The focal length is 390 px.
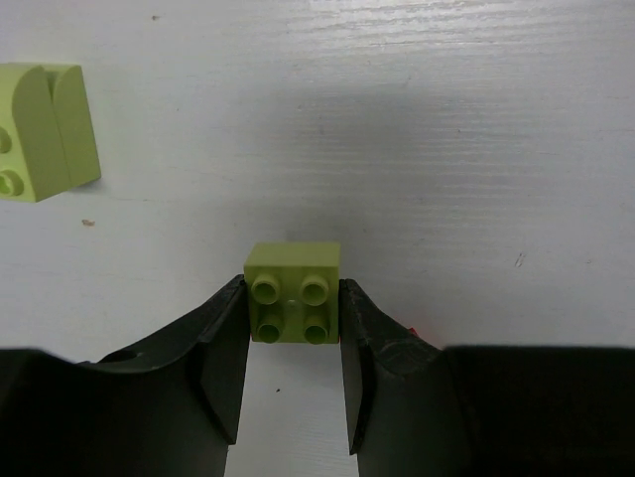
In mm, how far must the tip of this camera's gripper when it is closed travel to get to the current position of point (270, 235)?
36

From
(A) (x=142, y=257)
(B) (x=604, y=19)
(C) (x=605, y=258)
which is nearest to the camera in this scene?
(B) (x=604, y=19)

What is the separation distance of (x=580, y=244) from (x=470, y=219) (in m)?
0.044

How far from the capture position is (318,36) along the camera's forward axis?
0.459ft

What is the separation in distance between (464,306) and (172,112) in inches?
5.96

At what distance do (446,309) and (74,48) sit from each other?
19.3 centimetres

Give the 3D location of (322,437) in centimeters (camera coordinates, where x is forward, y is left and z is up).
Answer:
(22.4, -0.7, -11.3)

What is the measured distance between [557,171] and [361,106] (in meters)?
0.077

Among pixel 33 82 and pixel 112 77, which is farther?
pixel 112 77

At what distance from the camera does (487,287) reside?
6.60 inches

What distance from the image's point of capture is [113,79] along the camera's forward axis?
160 millimetres

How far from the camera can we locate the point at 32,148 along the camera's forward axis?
14.1 cm

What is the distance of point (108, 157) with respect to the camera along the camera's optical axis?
0.175 m

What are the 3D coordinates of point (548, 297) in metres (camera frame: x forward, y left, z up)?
(0.164, -0.101, -0.024)

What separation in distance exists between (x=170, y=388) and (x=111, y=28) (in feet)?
0.494

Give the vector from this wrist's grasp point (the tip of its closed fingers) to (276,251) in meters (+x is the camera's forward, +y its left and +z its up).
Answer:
(-0.011, 0.007, 0.013)

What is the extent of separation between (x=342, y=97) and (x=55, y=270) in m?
0.177

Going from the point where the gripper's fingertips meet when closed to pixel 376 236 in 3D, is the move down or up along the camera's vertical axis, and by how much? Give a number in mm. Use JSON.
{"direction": "up", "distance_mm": 19}

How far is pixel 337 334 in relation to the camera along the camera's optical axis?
0.138 meters

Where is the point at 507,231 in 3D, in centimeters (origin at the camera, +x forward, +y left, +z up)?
(15.6, -8.0, 0.5)

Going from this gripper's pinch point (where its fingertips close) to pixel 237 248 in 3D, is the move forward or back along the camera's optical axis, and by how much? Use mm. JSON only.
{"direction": "forward", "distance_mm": 33}

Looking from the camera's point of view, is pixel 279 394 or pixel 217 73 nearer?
pixel 217 73

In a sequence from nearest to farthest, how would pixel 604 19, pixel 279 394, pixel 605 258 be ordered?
pixel 604 19 → pixel 605 258 → pixel 279 394

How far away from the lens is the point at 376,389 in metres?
0.067

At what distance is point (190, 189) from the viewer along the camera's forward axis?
0.174 m

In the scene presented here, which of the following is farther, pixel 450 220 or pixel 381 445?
pixel 450 220

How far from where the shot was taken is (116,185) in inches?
7.09
